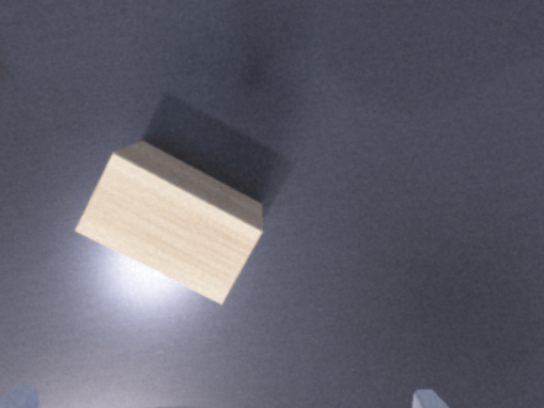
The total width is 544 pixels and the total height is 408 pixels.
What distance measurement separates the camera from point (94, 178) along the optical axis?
29.1cm

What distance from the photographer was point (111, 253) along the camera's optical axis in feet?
0.98

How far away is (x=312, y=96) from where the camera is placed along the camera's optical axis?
0.939 ft

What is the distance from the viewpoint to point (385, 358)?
0.32 metres

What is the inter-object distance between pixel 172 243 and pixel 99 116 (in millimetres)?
93

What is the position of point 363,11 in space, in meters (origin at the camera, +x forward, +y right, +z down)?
(0.278, 0.047, -0.099)

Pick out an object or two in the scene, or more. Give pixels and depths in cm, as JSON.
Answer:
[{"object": "block", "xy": [173, 220], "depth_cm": 23.4}]

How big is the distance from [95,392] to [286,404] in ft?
0.37

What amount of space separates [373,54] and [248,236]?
0.12 metres

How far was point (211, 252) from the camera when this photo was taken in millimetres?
238

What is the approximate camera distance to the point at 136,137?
0.944 ft

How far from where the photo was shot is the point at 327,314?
0.31 meters

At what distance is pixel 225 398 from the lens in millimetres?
320

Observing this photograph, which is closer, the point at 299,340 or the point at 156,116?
the point at 156,116

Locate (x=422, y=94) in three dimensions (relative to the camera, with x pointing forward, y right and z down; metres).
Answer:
(0.288, 0.080, -0.059)

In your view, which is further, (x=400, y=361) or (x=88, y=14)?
(x=400, y=361)

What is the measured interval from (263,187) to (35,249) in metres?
0.13

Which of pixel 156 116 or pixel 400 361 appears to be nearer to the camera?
pixel 156 116
